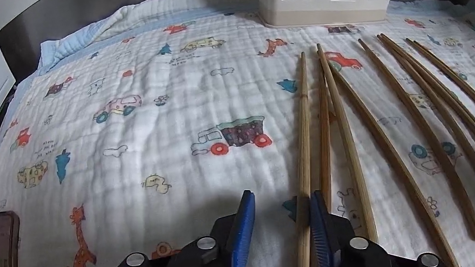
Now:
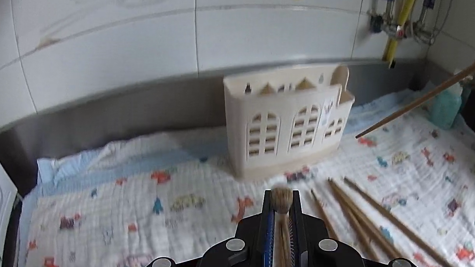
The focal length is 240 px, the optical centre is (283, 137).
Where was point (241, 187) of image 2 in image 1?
[272, 31]
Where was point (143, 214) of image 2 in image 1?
[145, 58]
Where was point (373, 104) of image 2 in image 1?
[416, 3]
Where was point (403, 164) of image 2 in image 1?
[457, 48]
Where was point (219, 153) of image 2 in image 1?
[248, 10]
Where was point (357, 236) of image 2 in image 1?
[422, 90]
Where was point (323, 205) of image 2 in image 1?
[375, 54]
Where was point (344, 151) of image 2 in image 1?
[391, 23]
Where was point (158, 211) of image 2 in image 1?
[164, 53]
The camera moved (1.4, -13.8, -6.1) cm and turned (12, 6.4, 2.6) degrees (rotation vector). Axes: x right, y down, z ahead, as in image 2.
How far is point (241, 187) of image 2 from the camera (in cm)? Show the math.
Match in image 1: (272, 31)
Lens distortion: too large to triangulate
Estimated depth ≈ 34.0 cm
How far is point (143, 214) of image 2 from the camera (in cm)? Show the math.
Match in image 1: (145, 58)
Lens distortion: too large to triangulate
Estimated depth ≈ 27.7 cm
